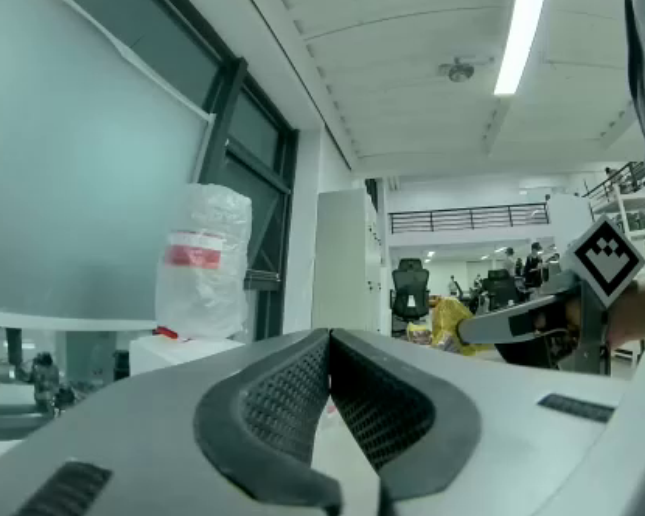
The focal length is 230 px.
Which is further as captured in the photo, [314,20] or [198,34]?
[314,20]

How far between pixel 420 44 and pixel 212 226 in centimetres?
225.6

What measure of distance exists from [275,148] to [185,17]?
148.9 cm

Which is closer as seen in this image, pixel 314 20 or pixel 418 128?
pixel 314 20

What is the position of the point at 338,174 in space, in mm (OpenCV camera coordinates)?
(197, -1048, 2819)

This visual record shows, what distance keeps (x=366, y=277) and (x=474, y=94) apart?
2.35 m

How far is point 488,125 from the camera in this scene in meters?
2.37

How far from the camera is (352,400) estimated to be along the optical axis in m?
0.10

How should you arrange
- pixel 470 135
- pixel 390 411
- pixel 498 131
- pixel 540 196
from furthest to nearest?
pixel 540 196 > pixel 470 135 > pixel 498 131 > pixel 390 411

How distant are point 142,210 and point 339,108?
2.32m

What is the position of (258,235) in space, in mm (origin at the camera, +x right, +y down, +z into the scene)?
(-587, -199, 2110)

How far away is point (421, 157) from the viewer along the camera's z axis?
10.385ft

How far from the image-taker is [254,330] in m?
2.15

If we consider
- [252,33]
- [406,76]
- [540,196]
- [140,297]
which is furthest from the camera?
[540,196]

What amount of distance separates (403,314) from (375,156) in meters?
2.52

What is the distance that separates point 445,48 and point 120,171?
2.61 meters

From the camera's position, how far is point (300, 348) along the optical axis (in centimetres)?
9.6

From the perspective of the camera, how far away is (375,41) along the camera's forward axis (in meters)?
1.46

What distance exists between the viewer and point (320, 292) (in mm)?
2010

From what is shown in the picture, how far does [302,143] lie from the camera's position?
2321 mm

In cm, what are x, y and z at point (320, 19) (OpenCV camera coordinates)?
(-2.3, -187.8, 128.2)

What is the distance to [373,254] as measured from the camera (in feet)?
7.29

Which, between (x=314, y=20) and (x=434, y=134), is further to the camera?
(x=434, y=134)
